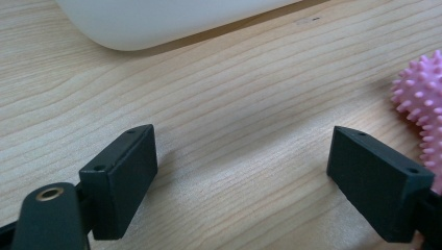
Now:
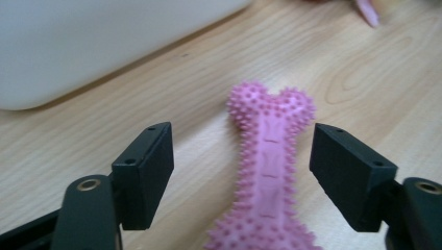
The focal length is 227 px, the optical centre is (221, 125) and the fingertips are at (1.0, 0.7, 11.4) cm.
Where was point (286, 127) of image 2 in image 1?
out of view
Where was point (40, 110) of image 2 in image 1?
[140, 57]
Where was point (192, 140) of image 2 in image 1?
[332, 125]
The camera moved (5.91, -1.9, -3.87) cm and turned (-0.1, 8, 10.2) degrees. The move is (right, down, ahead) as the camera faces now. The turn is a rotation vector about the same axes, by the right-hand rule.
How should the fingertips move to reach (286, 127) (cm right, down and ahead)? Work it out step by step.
Match in image 1: out of view, so can't triangulate
Depth: about 13.7 cm
Right of the camera = (x - centre x) * depth / focal length = (286 - 221) * 13.7 / 227 = 3.9 cm
Down from the camera = (y - centre y) * depth / focal length = (127 - 125) * 13.7 / 227 = 0.1 cm
From the fingertips = (right, down, depth) - fingertips = (3.9, 0.1, 13.7) - (1.0, 0.7, 11.4) = (2.9, -0.6, 2.3) cm
Between the fingers? no
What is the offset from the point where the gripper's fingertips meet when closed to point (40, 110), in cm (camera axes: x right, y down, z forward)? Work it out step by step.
Match in image 1: (140, 57)
Lens distortion: small
Without the rotation = (140, 57) rotated by (0.1, -8, -10.2) degrees = (90, 71)
Disparity in x = 90 - 40 = 50 px
Pixels from centre = 90 - 221 = -131 px
Depth = (focal length * move right - pixels from centre * move ahead) / disparity = (227 * 5.91 - (-131) * (-3.87)) / 50 = (1341.57 - 506.97) / 50 = 834.6 / 50 = 16.7 cm
Right of the camera: about -13.5 cm
Down from the camera: about -1.1 cm
From the fingertips = (right, down, depth) - fingertips = (-13.5, -1.1, 16.7) - (1.0, 0.7, 11.4) = (-14.5, -1.8, 5.3) cm
Between the fingers? no
